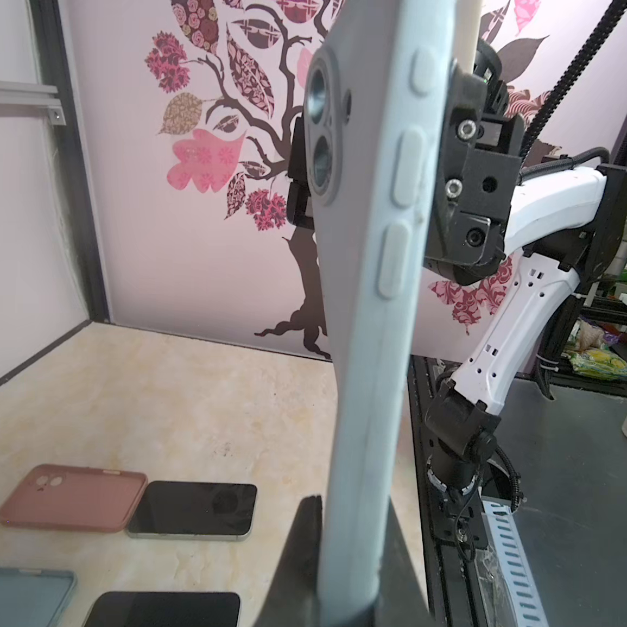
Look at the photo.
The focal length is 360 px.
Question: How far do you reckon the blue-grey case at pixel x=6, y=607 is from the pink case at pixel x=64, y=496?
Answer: 0.116m

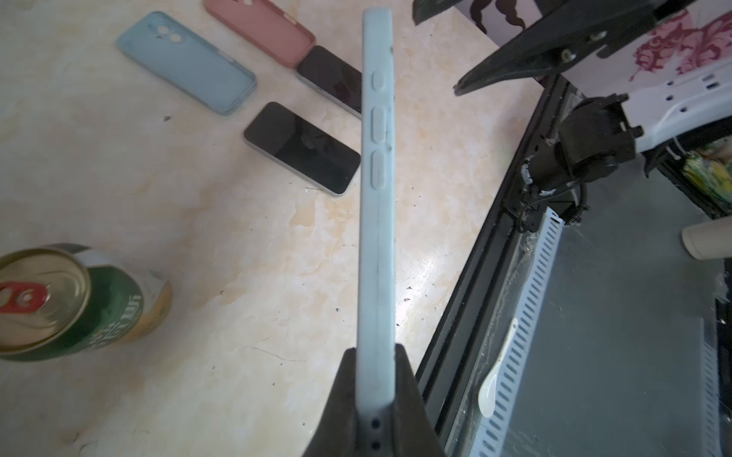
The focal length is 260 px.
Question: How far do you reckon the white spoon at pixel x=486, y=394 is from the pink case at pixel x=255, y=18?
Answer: 0.578m

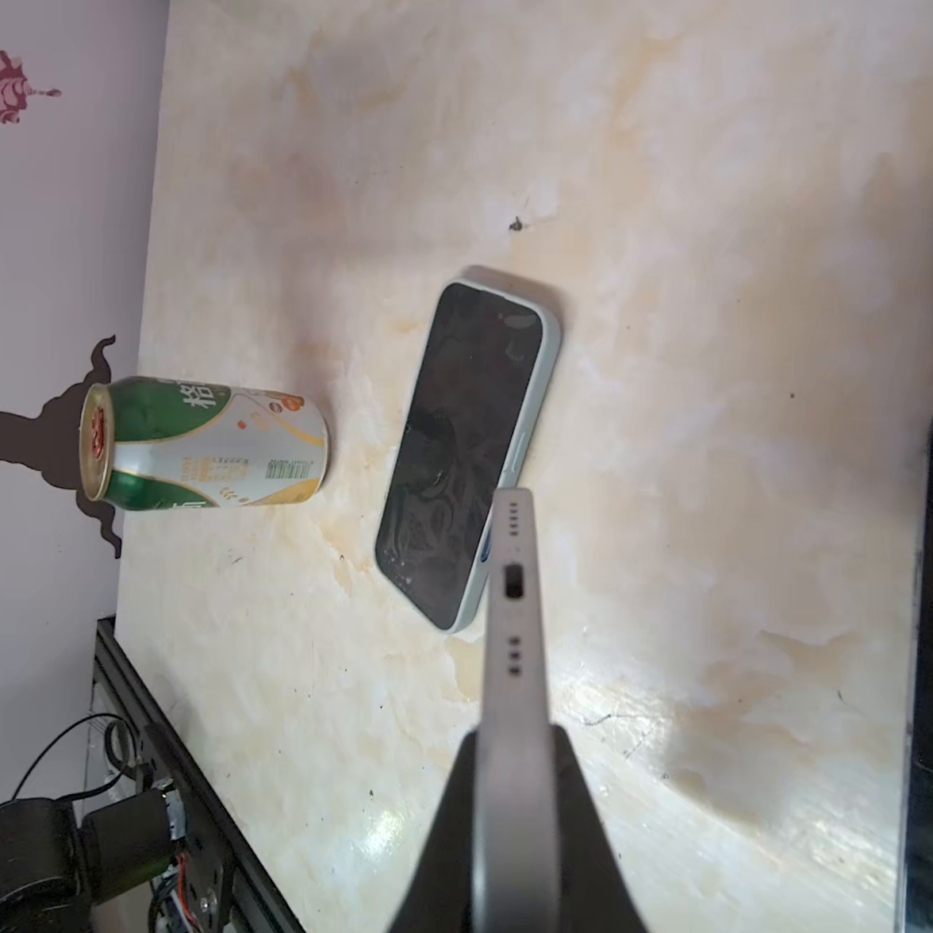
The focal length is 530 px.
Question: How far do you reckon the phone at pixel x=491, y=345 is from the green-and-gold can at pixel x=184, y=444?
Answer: 0.162m

